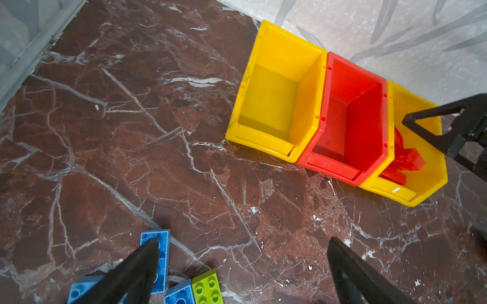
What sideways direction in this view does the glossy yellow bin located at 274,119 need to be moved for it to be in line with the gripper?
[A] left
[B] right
A

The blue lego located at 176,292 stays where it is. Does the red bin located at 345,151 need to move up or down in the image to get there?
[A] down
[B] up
A

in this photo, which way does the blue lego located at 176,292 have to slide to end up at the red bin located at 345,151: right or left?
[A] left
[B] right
B

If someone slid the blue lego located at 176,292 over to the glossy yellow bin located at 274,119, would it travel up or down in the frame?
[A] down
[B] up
B

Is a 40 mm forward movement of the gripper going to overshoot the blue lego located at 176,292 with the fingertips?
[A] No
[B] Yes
A

